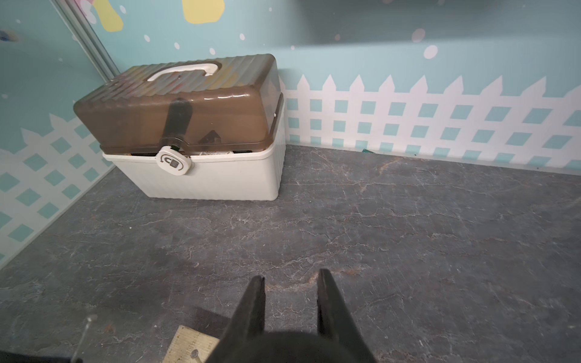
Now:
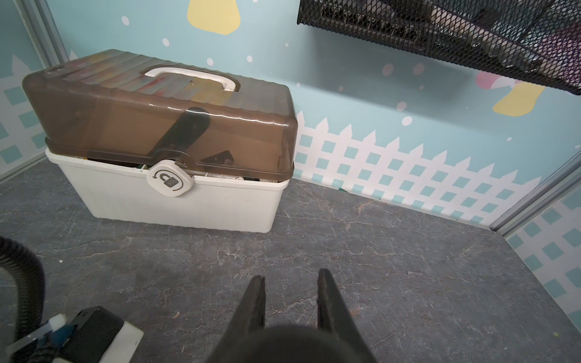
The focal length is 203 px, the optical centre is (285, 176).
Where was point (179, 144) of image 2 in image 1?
[176, 131]
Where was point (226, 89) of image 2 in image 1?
[207, 74]
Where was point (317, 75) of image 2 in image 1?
[308, 31]
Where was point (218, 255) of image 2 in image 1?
[231, 221]
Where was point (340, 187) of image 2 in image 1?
[365, 148]
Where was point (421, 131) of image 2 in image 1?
[455, 60]
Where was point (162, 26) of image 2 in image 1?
[171, 32]
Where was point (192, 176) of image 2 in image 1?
[188, 156]
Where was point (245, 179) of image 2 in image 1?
[235, 152]
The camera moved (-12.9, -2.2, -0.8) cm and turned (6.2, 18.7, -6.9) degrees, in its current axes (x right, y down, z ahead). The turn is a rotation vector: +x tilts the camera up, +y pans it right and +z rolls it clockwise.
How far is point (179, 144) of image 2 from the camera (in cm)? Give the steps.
Match in image 1: (176, 131)
Lens distortion: small
Without the rotation = (176, 131) rotated by (-6.2, -18.7, 6.9) degrees = (80, 124)
Parallax in x = 80 - 179 = -99 px
Pixels from centre = 80 - 285 = -205 px
Depth = (focal length * move right - pixels from centre * move ahead) / parallax = (203 * (-12.9) - (-205) * (-0.8)) / (-99) = (-2618.7 - 164) / (-99) = -2782.7 / (-99) = 28.1 cm
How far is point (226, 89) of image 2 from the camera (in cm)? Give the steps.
Match in image 1: (207, 74)
Lens distortion: small, but non-square pixels can throw off triangulation
Depth ≈ 30.5 cm
